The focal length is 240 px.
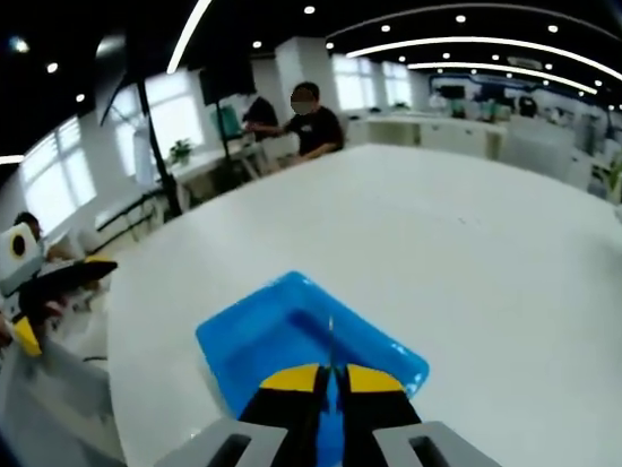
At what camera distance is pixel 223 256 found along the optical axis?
0.41 meters

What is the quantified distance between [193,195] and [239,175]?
22.81 inches

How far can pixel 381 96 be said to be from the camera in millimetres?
4602

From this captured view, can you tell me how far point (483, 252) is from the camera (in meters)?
0.28

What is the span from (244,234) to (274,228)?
0.06 meters

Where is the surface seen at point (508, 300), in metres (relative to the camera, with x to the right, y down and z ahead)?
(0.231, 0.075, 0.203)

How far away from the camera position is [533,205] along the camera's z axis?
1.219ft

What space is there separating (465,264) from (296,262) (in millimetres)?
244

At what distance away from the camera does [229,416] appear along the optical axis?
161 millimetres

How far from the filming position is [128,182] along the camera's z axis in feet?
9.07

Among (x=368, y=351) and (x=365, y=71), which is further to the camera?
(x=365, y=71)

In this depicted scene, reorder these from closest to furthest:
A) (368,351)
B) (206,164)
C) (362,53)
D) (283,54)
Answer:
(368,351) → (206,164) → (283,54) → (362,53)

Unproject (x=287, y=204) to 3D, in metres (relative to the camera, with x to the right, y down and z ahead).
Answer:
(-0.056, -0.070, 0.571)

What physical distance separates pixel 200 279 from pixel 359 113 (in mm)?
5035

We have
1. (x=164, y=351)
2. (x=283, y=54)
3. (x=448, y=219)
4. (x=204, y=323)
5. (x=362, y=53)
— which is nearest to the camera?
(x=204, y=323)

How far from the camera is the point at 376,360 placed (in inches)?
6.63

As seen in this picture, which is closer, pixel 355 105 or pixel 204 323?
pixel 204 323

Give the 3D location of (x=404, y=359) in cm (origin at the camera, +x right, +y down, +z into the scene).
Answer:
(6.3, 8.6, 14.0)

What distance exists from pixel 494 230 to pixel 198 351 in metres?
0.48

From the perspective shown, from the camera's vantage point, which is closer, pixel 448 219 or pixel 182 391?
pixel 182 391

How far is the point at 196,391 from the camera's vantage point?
0.19 meters

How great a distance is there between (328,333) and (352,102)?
5047 mm

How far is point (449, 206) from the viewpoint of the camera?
0.43 meters
